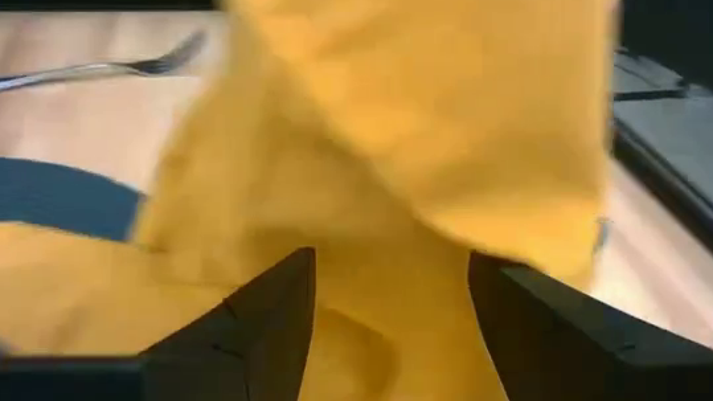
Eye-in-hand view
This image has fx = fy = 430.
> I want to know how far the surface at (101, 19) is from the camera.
422 millimeters
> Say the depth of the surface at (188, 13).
452 millimeters
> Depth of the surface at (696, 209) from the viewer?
313 millimeters
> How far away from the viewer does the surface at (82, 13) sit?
425 millimeters
